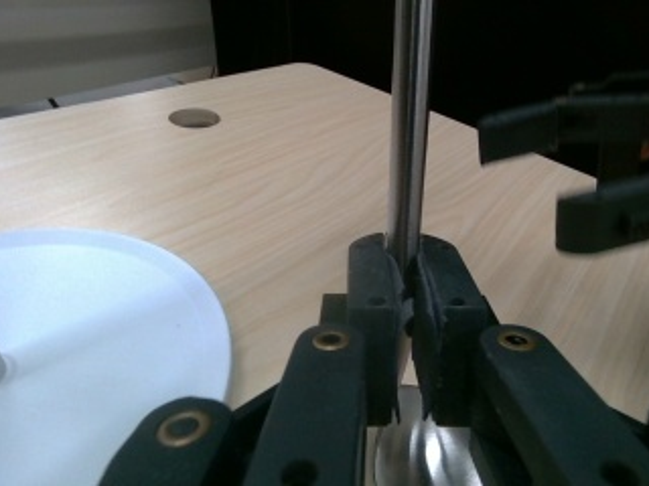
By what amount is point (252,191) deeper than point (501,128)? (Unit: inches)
5.8

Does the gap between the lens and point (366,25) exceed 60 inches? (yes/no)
no

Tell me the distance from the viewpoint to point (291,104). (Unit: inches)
20.0

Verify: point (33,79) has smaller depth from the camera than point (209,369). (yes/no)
no

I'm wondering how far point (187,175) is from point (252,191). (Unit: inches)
2.2

